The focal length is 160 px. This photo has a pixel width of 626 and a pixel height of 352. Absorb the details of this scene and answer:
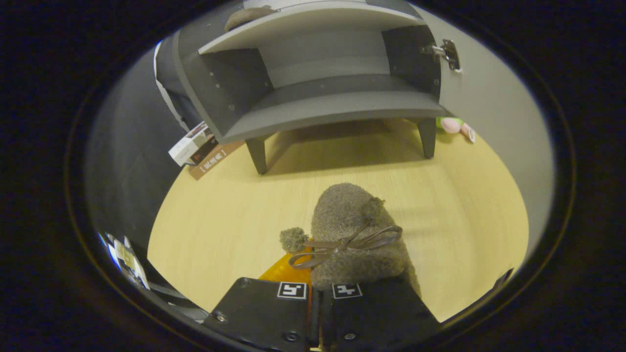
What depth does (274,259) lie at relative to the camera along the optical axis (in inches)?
7.23

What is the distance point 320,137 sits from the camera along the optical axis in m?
0.37

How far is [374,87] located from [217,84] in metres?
0.28

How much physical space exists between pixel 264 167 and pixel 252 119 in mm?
119

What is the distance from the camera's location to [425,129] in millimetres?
217

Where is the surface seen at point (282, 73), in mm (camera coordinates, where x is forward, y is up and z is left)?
(357, 353, 103)

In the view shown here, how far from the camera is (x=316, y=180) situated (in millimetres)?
278

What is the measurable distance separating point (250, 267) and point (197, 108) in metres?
0.29

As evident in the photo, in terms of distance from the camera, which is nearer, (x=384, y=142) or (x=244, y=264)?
(x=244, y=264)

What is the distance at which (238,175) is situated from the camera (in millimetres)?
349

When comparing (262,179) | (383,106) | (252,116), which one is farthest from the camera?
(262,179)

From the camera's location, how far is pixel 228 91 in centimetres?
21.4

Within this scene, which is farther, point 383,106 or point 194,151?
point 194,151

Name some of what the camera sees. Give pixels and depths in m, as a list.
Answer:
- wooden floor (220,215): 0.268 m

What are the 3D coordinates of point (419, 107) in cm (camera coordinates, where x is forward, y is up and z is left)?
(15.1, 10.4, -13.2)

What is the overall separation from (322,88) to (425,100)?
202mm

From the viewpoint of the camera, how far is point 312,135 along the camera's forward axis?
380mm

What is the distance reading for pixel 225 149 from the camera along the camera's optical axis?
0.43m
